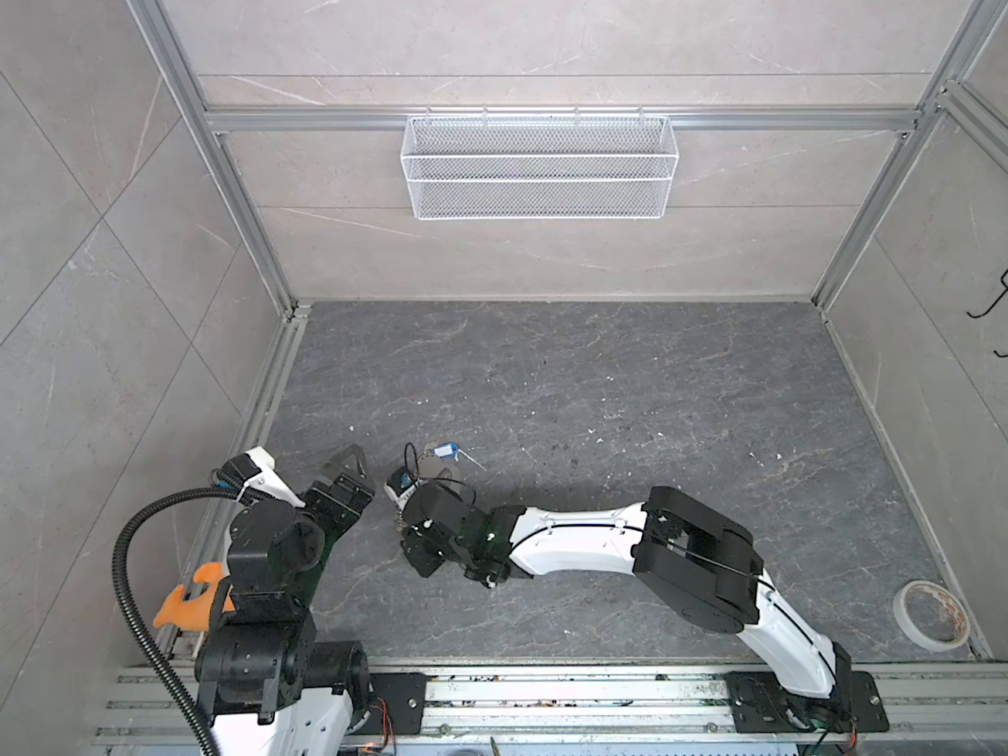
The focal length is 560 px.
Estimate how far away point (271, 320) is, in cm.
123.4
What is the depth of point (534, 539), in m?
0.628
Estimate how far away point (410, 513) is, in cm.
69.4
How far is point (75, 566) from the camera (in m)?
0.703
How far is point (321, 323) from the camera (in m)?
1.191
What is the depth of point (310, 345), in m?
1.155
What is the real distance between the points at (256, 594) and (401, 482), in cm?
27.5
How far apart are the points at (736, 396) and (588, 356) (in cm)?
29.2
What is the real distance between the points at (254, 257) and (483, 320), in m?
0.477
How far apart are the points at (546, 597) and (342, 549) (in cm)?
32.9
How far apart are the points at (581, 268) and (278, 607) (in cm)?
86.8
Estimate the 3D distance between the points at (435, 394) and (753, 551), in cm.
66.6
